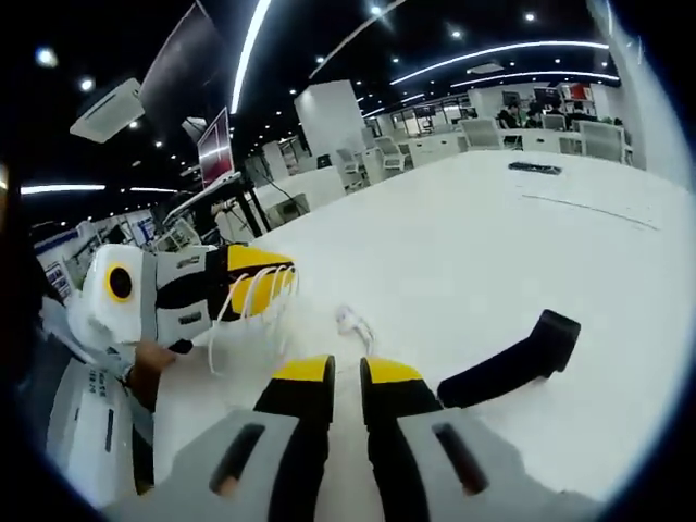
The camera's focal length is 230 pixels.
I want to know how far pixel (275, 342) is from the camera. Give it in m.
0.233 m

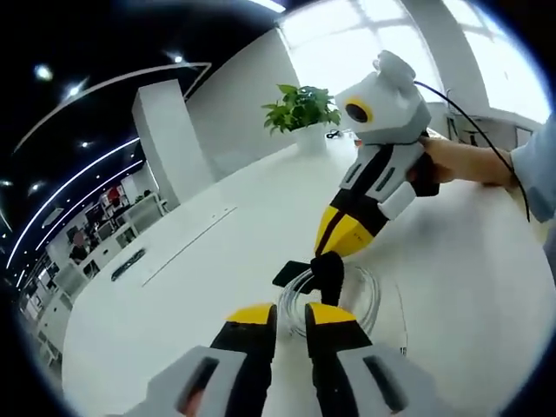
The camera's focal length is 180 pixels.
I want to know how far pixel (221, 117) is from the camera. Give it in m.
2.722 m

